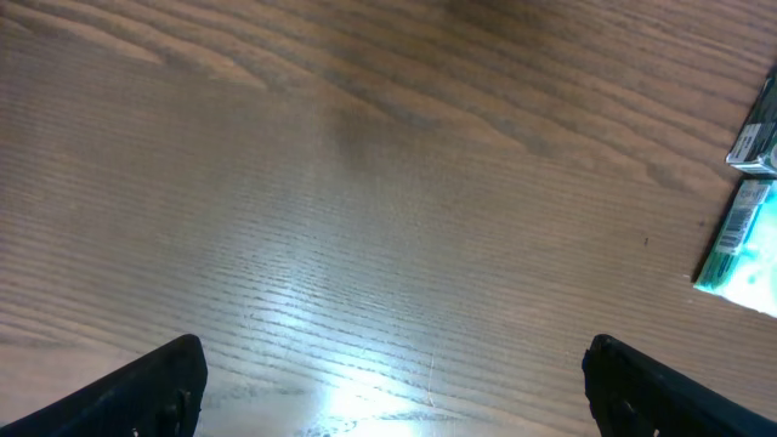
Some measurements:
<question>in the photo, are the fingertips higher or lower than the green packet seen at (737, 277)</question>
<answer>Lower.</answer>
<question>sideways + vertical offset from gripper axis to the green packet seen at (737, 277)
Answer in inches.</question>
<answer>Right by 8.2 in / down by 2.4 in.</answer>
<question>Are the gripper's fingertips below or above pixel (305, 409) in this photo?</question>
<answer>Above.</answer>
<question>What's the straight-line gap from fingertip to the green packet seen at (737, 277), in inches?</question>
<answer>Around 9.9 in.</answer>
